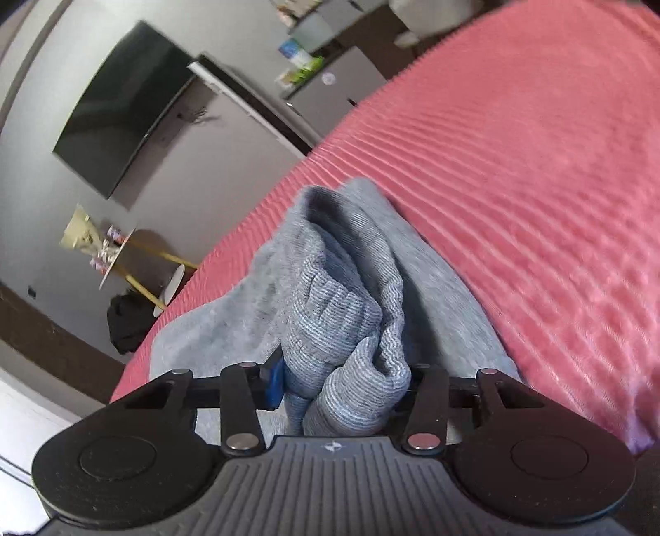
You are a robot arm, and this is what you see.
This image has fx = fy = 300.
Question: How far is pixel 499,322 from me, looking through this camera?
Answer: The range from the camera to pixel 499,322 is 0.144 m.

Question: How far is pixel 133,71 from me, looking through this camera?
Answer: The range from the camera to pixel 133,71 is 1.107 m.

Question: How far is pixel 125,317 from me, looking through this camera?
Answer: The range from the camera to pixel 125,317 is 1.694 m.

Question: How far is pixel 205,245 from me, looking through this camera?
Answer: The range from the camera to pixel 205,245 is 1.934 m.

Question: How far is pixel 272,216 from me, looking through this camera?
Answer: The range from the camera to pixel 272,216 is 0.443 m.

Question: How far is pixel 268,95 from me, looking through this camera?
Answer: The range from the camera to pixel 268,95 is 1.412 m.

